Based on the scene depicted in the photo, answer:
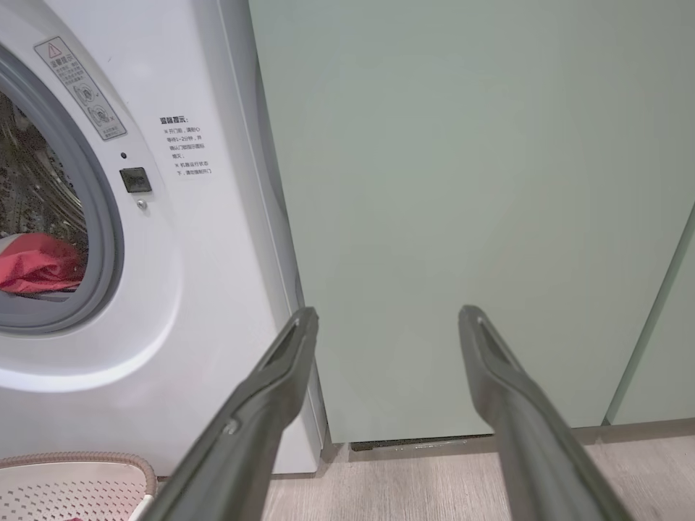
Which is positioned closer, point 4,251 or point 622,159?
point 622,159

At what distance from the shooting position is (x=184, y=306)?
40.5 centimetres

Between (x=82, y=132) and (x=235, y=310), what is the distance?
0.698 feet

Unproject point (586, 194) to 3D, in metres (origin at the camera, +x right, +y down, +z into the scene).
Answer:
(0.239, -0.067, 0.337)

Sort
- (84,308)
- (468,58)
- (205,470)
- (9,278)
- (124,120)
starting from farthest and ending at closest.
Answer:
(9,278), (84,308), (124,120), (468,58), (205,470)

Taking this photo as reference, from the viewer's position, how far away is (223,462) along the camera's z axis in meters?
0.063

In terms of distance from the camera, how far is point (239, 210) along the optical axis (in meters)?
0.350

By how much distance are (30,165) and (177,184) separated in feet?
1.309

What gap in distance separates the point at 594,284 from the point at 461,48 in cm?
29.4

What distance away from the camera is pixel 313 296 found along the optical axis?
16.01 inches

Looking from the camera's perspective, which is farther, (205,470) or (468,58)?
(468,58)

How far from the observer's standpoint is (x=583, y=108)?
304mm

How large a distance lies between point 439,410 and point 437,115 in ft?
1.279

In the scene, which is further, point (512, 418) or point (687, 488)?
point (687, 488)

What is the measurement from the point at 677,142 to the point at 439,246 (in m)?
0.247

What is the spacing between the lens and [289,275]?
403mm

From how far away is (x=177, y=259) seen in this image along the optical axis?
15.34 inches

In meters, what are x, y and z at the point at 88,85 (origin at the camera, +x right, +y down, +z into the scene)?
(-0.218, -0.147, 0.328)

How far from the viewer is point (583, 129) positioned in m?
0.311

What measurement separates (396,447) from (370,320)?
12.87 inches

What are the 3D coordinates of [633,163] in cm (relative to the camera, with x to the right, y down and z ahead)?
(27.6, -9.6, 32.1)

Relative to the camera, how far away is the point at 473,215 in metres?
0.354

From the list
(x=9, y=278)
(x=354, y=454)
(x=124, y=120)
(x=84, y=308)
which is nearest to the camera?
(x=124, y=120)
